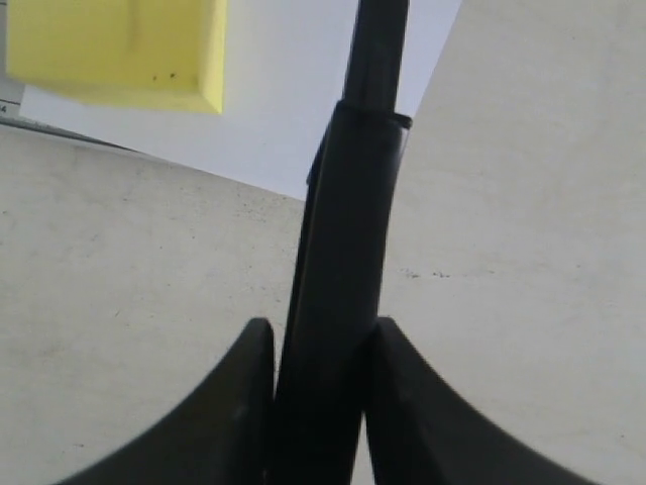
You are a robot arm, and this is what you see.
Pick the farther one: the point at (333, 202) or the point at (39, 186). the point at (39, 186)
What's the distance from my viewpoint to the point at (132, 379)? approximately 270 millimeters
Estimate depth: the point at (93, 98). approximately 198 millimeters
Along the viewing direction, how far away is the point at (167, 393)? approximately 272 millimeters
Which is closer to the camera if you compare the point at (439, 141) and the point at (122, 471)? the point at (122, 471)
